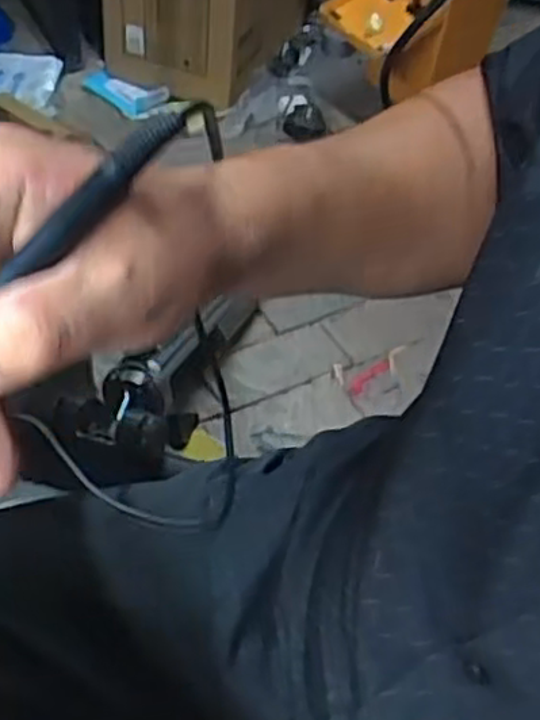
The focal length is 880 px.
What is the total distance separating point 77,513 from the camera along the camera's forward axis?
26.92 inches

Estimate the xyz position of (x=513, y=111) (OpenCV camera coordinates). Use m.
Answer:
(0.102, -0.105, 0.384)

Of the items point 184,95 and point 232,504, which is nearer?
point 232,504

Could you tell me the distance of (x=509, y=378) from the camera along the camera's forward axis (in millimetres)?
337

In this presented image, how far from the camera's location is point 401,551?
37.8 centimetres

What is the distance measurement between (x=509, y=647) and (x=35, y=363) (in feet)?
0.69

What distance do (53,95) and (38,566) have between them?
4.529ft

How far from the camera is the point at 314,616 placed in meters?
0.48

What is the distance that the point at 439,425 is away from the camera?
0.37 metres

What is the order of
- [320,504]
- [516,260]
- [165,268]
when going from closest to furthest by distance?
1. [165,268]
2. [516,260]
3. [320,504]

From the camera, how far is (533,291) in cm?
33.1

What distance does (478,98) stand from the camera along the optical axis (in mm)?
447

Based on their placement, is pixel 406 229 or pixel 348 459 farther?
pixel 348 459

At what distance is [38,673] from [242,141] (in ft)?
4.34

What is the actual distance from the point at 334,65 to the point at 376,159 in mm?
1770

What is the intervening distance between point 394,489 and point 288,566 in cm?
18.6

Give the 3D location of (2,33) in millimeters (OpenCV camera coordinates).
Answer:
(-621, -757, 1995)

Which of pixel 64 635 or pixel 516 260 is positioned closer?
pixel 516 260

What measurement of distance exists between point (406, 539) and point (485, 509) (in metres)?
0.05

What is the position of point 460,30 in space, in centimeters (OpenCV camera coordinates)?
(38.1, -66.6, 182.7)

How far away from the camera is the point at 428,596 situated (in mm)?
369

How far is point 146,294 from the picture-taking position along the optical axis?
0.28m

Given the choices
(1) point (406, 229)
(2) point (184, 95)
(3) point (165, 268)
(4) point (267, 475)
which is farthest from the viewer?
(2) point (184, 95)
